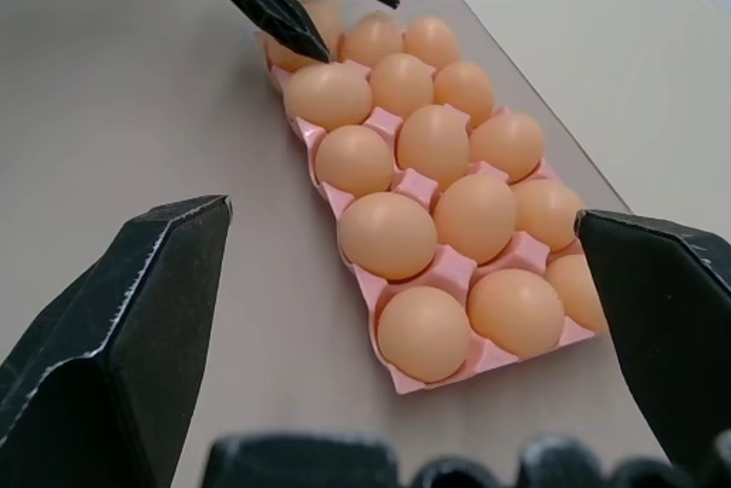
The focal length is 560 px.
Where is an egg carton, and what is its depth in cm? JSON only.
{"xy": [452, 272], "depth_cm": 25.0}
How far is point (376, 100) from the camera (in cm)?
31.6
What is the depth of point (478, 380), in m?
0.254
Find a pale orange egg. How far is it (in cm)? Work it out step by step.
Pixel: (401, 78)
Edges: (372, 88), (431, 83)
Apparent span = sqrt((431 - 372)^2 + (88 - 83)^2) = 59 px
True span: about 3.6 cm
Distance from the camera = focal length * true span / apparent span = 560 * 3.6 / 59 = 34.2 cm
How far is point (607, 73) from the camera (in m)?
0.485
